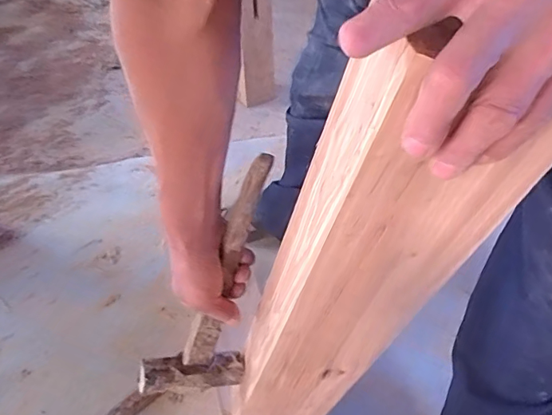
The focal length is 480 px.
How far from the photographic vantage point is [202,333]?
554 millimetres

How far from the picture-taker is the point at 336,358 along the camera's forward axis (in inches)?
19.15

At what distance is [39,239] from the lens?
1.153m

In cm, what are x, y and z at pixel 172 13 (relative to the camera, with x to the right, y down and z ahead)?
(-7.4, -14.0, 34.4)

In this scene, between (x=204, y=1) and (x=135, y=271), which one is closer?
(x=204, y=1)

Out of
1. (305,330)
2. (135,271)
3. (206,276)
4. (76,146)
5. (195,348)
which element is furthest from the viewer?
(76,146)

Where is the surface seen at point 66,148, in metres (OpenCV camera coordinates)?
(-0.676, -0.189, 1.546)

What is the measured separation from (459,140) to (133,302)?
2.975 feet

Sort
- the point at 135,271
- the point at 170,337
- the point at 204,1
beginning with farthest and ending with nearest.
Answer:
the point at 135,271 → the point at 170,337 → the point at 204,1

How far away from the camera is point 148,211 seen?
3.988 ft

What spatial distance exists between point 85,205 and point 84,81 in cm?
99.6

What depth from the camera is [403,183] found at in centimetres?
28.6

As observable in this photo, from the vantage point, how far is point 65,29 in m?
2.316

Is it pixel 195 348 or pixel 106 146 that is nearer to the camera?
pixel 195 348

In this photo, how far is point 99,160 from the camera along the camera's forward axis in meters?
1.515

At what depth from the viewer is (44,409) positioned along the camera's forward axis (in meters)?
0.850

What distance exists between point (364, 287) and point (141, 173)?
1.114m

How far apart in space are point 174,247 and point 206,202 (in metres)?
0.058

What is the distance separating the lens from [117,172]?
54.78 inches

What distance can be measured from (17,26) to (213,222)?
239.2cm

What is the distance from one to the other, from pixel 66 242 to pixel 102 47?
1.450m

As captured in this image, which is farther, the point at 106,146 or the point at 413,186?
the point at 106,146

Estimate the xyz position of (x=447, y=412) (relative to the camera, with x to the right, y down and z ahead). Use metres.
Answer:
(0.265, 0.317, 0.742)
